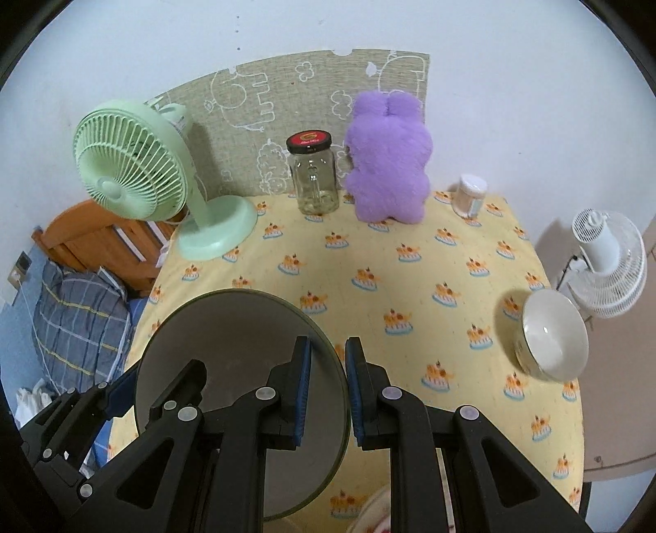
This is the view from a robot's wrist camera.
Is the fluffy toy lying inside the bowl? No, it is at the back of the table, away from the bowl.
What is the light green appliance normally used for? Blowing cool air
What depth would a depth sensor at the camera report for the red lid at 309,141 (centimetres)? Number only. 34.3
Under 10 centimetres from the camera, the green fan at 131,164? Nope.
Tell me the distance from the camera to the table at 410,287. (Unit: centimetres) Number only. 34.0
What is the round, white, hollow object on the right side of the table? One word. Bowl
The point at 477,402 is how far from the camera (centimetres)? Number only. 23.7
